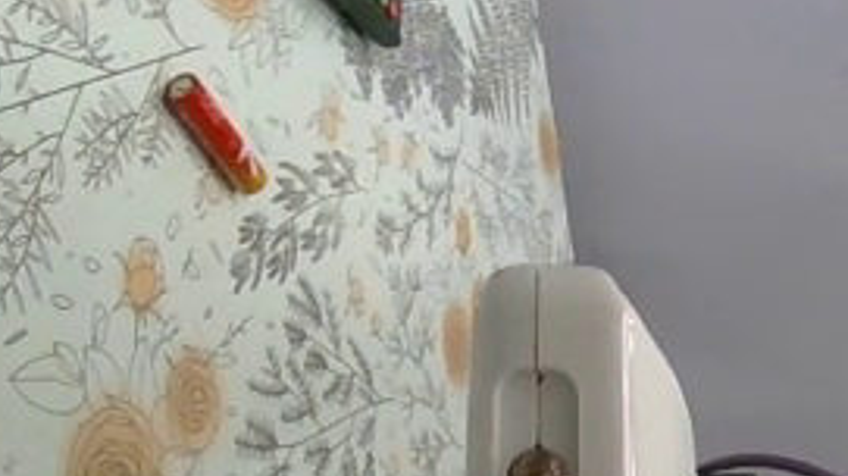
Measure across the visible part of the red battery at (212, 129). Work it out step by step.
Real size: about 4.2 cm
Edges: (172, 80), (262, 189)
Size in pixels = sqrt((262 - 172)^2 + (189 - 80)^2) = 141 px
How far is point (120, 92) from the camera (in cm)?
31.3
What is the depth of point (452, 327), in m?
0.54
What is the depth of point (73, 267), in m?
0.29
